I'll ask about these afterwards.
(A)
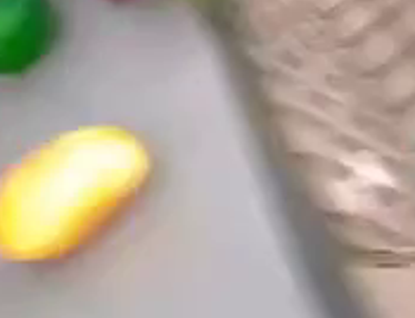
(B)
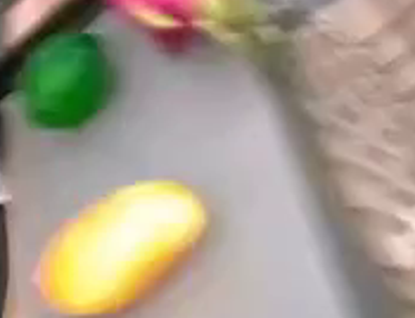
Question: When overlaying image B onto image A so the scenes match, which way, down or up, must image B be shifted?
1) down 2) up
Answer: 2

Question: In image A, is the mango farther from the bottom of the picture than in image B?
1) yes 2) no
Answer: 1

